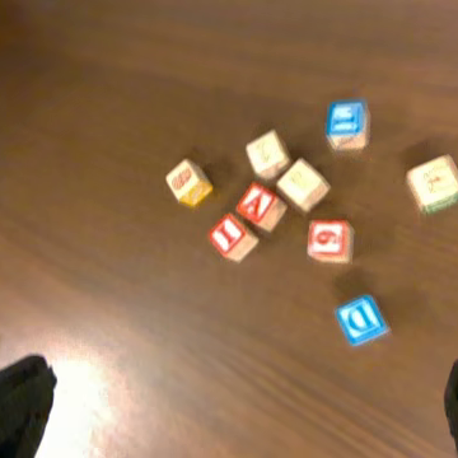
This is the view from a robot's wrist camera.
How distant is the cube at <435, 180> from the gripper fingertips, in cm? Roughly is fine. Format: JSON
=> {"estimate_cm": 28}
if the hand moves 10 cm straight ahead, does it still fall short of the blue-printed block at <365, 326>
Format: JSON
=> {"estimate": true}
From the wrist camera, does the blue-printed block at <365, 326> show up left or right of the gripper? Format: JSON
=> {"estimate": "right"}
